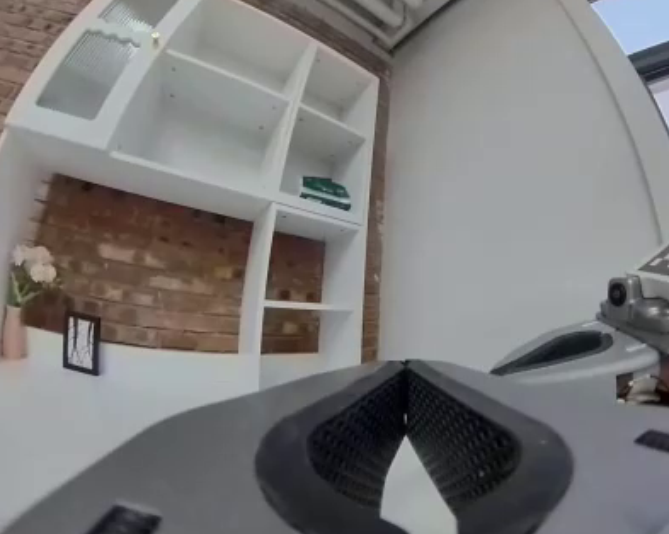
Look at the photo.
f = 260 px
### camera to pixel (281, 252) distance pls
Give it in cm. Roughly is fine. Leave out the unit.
101

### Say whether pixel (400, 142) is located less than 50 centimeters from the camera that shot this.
no

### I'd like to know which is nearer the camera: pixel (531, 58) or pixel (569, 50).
pixel (569, 50)

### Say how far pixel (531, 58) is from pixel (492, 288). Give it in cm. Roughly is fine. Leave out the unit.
89

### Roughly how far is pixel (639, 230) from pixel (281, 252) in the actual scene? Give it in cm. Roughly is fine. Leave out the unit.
114

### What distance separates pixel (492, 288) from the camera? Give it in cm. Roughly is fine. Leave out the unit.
71

